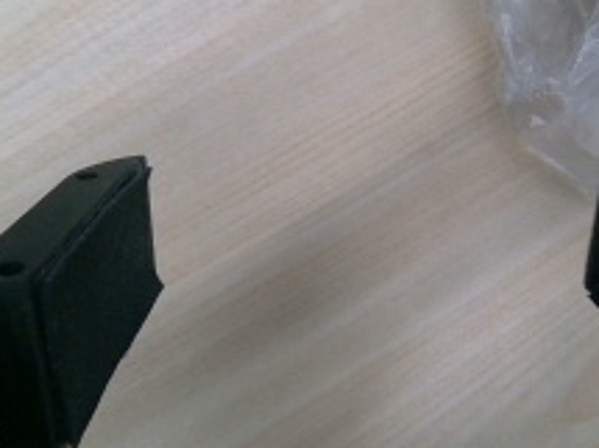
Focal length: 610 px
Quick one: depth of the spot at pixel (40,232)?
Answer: Looks like 3.1 inches.
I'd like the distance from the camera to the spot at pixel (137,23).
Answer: About 5.9 inches.
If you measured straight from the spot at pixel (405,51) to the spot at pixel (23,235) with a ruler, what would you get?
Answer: The distance is about 4.2 inches.
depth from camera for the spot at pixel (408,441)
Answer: Roughly 5.8 inches from the viewpoint.
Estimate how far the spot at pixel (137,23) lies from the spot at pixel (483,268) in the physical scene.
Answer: My estimate is 4.2 inches.
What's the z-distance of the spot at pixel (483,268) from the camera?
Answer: Depth: 5.9 inches.
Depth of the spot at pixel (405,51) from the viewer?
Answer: 6.0 inches, roughly.
